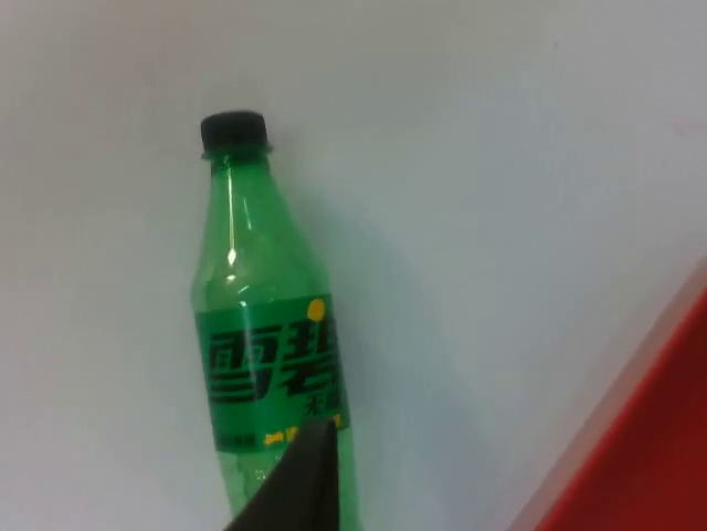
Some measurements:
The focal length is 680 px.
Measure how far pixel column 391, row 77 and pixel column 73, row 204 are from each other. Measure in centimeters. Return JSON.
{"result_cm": 16.7}
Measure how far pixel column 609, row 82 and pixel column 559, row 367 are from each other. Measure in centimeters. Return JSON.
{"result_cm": 16.0}
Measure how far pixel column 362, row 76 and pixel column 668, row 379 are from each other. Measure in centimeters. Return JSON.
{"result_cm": 23.1}
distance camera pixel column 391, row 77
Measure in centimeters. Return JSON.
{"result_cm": 35.0}
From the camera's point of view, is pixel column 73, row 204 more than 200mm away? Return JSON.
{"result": true}
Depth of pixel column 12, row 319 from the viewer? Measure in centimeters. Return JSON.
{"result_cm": 30.6}
